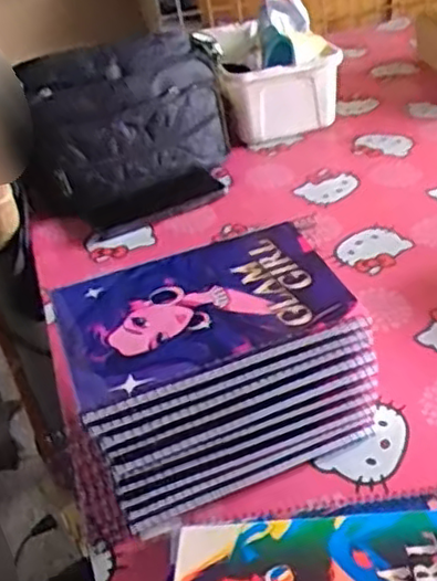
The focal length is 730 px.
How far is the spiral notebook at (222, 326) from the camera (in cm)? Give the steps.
Endpoints: (65, 353), (332, 269)
Physical span ≈ 20.1 cm
Span in the image = sqrt((332 - 65)^2 + (353 - 269)^2) = 280 px
Distance from the camera = focal length * physical span / span in the image = 730 * 20.1 / 280 = 52.4 cm
